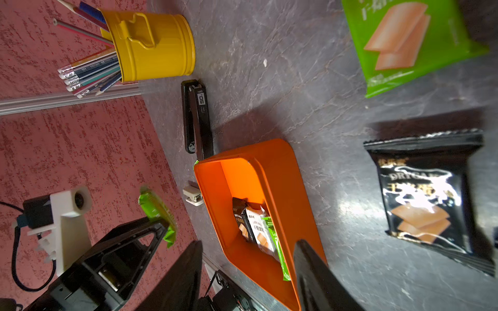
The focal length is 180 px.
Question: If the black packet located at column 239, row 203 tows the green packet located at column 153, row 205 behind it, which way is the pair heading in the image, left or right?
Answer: right

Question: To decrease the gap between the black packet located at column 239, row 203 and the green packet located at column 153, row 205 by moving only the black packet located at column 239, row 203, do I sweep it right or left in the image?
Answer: left

